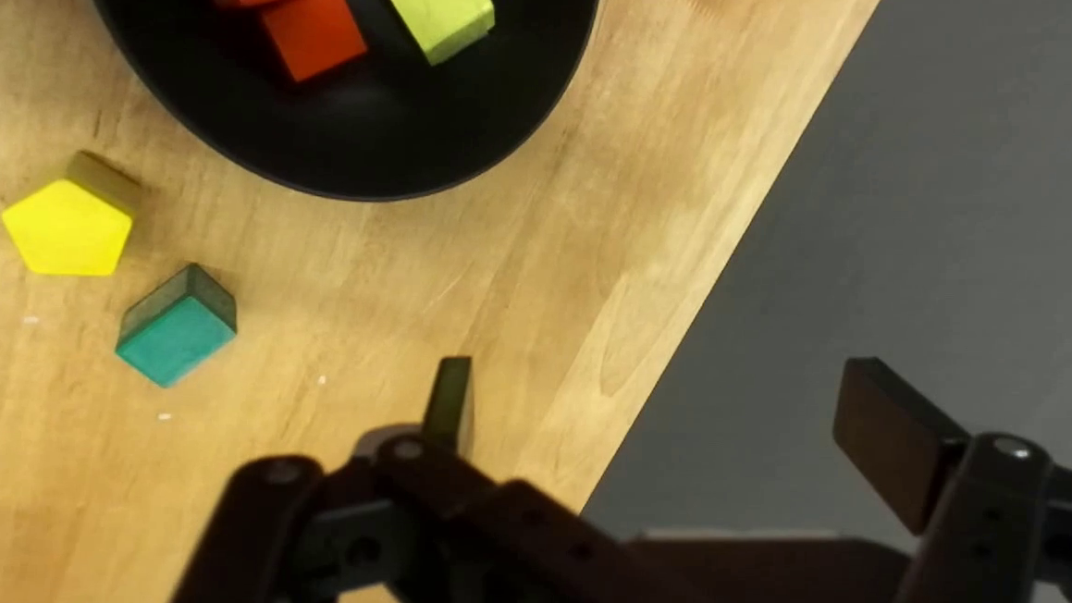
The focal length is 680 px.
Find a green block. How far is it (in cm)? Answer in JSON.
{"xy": [178, 325], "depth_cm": 28.4}
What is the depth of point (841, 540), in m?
0.096
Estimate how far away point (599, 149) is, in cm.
36.2
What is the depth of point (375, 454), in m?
0.113
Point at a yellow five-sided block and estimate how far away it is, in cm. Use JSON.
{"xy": [67, 223], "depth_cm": 24.8}
